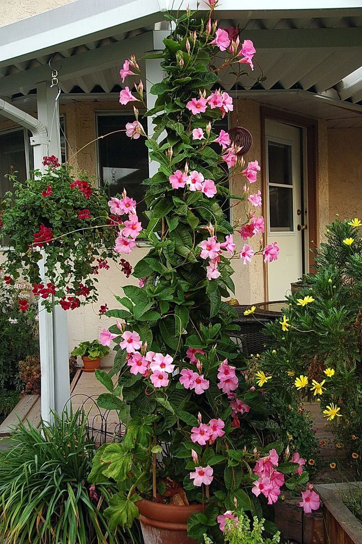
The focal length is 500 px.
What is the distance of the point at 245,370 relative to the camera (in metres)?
2.35

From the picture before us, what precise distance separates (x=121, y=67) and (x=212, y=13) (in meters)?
1.39

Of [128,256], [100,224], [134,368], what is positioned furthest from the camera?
[128,256]

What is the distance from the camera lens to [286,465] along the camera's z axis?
2148 mm

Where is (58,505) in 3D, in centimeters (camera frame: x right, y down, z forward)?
(-61, 116, 250)

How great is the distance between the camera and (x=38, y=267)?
291 centimetres

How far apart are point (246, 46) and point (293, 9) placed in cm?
34

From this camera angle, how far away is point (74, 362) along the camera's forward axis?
525 cm

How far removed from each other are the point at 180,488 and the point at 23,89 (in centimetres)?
315

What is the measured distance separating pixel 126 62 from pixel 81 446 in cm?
196

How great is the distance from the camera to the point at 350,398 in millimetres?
1795

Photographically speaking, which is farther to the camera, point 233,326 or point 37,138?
point 37,138

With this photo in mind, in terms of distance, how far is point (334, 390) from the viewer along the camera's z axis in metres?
1.81

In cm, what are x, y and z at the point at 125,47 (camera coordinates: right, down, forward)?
(-29, -119, 268)

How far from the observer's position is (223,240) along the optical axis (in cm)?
249

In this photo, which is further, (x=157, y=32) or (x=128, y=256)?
(x=128, y=256)

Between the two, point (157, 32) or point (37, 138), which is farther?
point (37, 138)

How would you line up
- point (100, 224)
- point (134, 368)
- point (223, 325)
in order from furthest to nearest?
1. point (100, 224)
2. point (223, 325)
3. point (134, 368)

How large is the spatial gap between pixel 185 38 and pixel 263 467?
1863mm

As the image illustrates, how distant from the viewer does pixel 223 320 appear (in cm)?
235

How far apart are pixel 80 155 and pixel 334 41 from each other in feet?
9.80

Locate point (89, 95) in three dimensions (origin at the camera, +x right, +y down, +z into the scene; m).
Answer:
(-0.83, -1.60, 4.57)

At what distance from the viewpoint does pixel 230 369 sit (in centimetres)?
219
